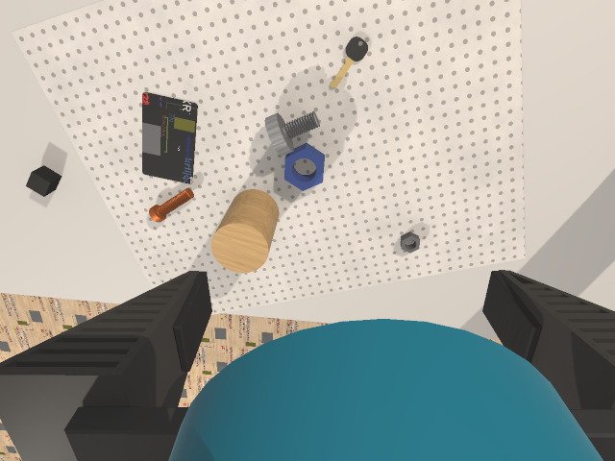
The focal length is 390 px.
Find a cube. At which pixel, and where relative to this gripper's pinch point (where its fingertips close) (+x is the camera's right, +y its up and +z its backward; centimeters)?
(43, 181), offset (-28.7, 7.1, -28.1)

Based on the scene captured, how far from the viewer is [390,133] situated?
0.385m

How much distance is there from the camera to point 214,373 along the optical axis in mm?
1523

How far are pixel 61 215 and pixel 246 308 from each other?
0.790ft

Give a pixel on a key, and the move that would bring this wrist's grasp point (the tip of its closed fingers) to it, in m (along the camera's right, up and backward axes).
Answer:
(352, 57), offset (0.027, 0.175, -0.225)

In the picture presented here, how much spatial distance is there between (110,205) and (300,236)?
216 mm

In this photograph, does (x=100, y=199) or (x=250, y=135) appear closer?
(x=250, y=135)

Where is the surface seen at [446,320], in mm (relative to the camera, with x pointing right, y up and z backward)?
(173, -112, -491)

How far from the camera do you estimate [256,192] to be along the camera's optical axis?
0.414 meters

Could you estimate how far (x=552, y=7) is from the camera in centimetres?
32.9

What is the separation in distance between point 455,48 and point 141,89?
29.4 cm

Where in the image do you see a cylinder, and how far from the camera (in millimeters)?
(246, 231), 355 millimeters

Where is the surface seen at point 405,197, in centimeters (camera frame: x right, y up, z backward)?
(10.4, 3.5, -41.6)

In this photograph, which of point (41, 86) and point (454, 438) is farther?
point (41, 86)

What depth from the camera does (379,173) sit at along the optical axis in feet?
1.329

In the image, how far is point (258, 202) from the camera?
39.6cm

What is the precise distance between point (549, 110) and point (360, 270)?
0.247m

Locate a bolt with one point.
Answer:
(288,131)

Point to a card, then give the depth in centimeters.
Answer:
(168, 137), 39.9 centimeters

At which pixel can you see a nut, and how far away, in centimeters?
(300, 178), 40.0 centimeters

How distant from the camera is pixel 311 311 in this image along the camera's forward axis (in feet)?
1.629

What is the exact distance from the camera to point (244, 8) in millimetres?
341

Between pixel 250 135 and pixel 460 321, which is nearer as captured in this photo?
pixel 250 135
